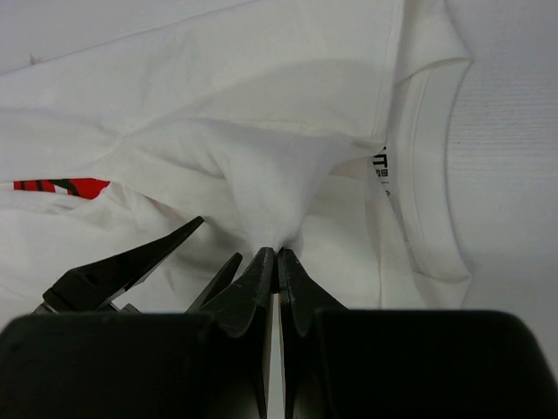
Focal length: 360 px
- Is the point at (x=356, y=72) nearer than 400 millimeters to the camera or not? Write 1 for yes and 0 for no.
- 1
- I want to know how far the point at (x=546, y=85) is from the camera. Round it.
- 8 inches from the camera.
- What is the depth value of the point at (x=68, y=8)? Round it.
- Its depth is about 12 inches.
